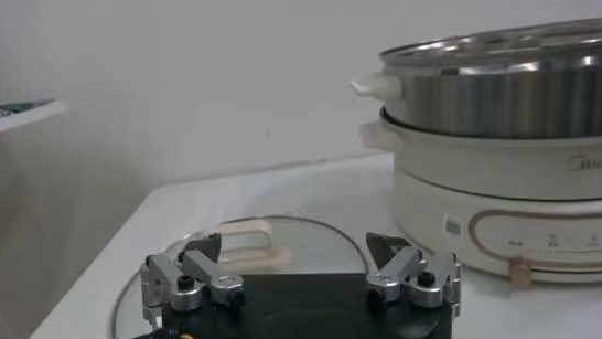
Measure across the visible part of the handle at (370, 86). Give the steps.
Physical size ~ 5.2 cm
Endpoints: (351, 86), (400, 86)
Size in the image = 400 - 351 = 49 px
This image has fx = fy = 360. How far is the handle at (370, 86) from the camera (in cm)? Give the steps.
Depth = focal length * physical size / size in the image = 360 * 5.2 / 49 = 38.2 cm
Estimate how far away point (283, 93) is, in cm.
71.3
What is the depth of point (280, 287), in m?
0.165
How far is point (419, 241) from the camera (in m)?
0.407
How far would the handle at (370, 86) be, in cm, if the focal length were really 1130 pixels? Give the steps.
Depth = focal length * physical size / size in the image = 1130 * 5.2 / 49 = 119.9 cm
